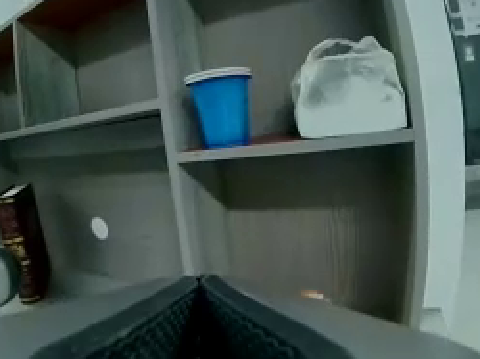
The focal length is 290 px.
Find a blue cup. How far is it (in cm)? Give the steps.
Pixel: (221, 91)
Endpoints: (217, 70), (217, 146)
Apparent size = 146 - 70 = 76 px
True size ≈ 8.2 cm
Distance = focal length * true size / apparent size = 290 * 8.2 / 76 = 31.3 cm
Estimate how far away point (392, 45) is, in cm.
25.1
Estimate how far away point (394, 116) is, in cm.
22.8
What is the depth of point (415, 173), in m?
0.230
